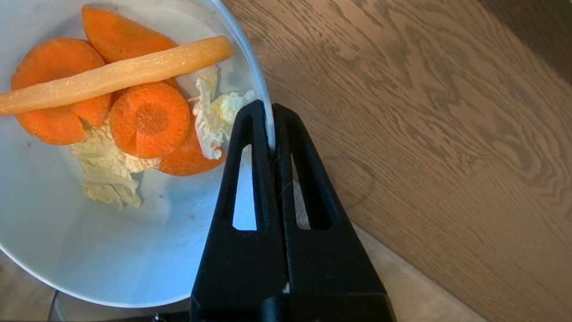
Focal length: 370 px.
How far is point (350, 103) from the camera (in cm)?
66.0
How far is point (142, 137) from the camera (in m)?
0.139
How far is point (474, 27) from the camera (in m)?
0.581
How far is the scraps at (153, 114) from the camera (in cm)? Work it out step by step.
Physical size ≈ 7.6 cm
Opposite edges: (63, 37), (215, 167)
Size in pixels = √((215 - 63)² + (167 - 37)²) = 200 px
Distance from the camera = focal length × physical size / size in pixels = 370 × 7.6 / 200 = 14.1 cm
